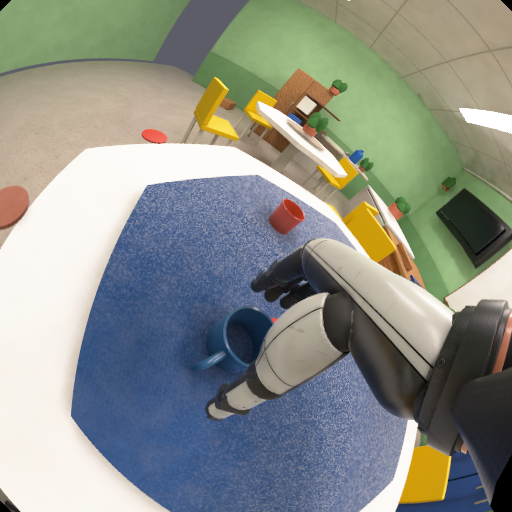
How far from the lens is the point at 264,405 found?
0.910ft

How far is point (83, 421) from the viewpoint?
0.132 metres

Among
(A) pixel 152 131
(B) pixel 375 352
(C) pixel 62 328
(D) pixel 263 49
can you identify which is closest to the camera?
(B) pixel 375 352

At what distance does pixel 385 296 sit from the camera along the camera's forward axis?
7.8 centimetres

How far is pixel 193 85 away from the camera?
3766 millimetres

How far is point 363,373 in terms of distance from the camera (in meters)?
0.075

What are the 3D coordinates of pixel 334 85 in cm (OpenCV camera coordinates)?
(130.8, -284.0, 258.9)

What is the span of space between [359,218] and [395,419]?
4.635ft

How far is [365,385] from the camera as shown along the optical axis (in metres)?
0.431

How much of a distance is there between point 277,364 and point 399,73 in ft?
18.434

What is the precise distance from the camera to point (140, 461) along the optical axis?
0.140m

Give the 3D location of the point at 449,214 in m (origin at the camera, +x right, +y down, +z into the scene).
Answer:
(3.853, -0.826, 2.957)

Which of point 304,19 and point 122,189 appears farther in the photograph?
point 304,19

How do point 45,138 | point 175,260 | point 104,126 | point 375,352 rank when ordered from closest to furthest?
point 375,352, point 175,260, point 45,138, point 104,126

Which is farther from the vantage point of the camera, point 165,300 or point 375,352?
point 165,300

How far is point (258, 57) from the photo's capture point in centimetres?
338.1

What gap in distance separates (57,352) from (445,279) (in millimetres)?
4482

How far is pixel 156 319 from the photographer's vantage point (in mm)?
266

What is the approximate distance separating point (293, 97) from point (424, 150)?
11.120 ft

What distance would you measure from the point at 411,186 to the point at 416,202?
0.480m

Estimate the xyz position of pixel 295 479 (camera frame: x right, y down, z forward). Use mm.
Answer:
(65, 370, 209)

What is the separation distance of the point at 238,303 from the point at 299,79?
4060mm

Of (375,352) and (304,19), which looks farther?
(304,19)
